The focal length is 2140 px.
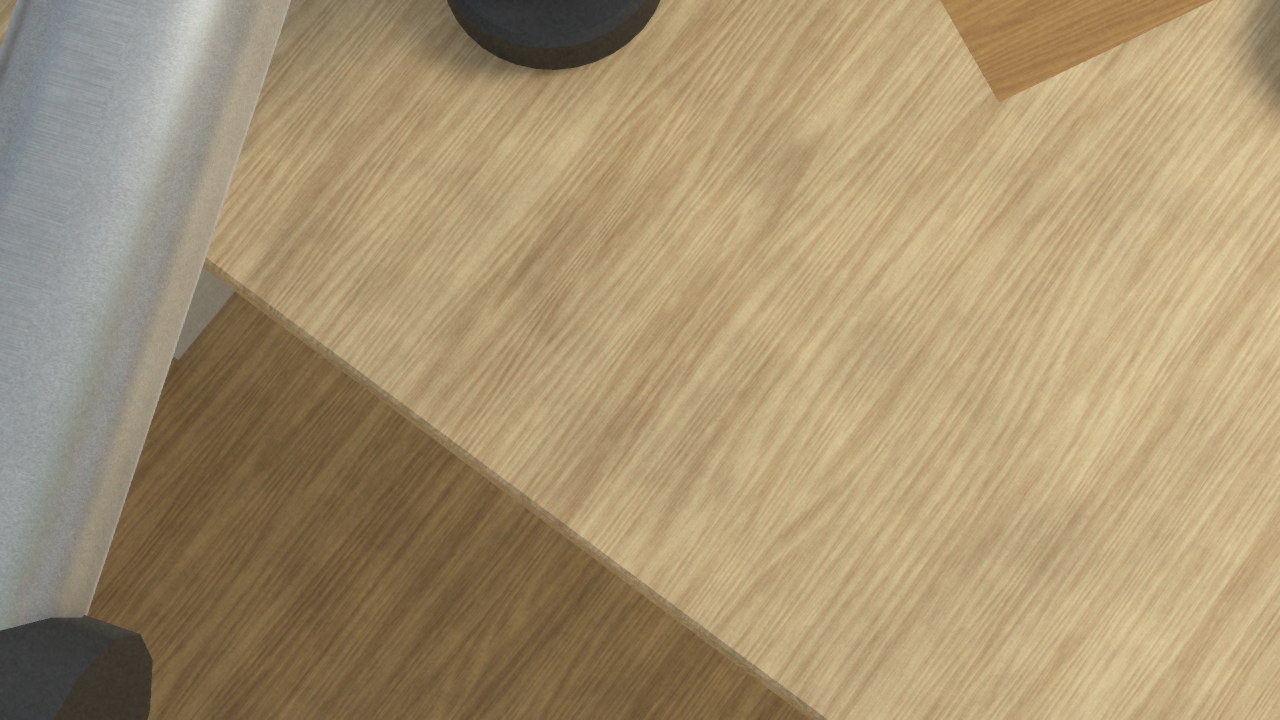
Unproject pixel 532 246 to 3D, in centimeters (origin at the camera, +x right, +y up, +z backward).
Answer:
(-5.2, 5.5, -104.0)

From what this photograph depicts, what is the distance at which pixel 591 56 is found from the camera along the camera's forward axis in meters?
1.052

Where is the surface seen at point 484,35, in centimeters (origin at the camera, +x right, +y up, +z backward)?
(-7.6, 15.8, -104.4)

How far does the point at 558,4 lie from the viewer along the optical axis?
103.5 centimetres

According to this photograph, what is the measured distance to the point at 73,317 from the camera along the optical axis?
0.532m

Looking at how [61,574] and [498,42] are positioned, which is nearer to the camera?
[61,574]

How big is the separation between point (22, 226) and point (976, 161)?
1.984 ft

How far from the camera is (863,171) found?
104.4 cm

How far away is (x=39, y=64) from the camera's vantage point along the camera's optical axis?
1.771ft

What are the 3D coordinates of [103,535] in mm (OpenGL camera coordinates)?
(-138, -45, -551)

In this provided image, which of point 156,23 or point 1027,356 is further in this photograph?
point 1027,356

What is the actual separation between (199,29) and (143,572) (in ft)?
3.776

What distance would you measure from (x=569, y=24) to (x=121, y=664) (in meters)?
0.550

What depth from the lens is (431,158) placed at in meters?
1.054

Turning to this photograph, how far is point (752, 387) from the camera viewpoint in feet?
3.339

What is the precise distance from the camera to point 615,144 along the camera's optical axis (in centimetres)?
105.2

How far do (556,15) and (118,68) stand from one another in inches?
20.22

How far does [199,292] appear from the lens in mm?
1633

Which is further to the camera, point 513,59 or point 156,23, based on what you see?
point 513,59

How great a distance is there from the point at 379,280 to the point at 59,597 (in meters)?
0.510

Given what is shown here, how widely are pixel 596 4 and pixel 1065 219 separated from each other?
24.9cm
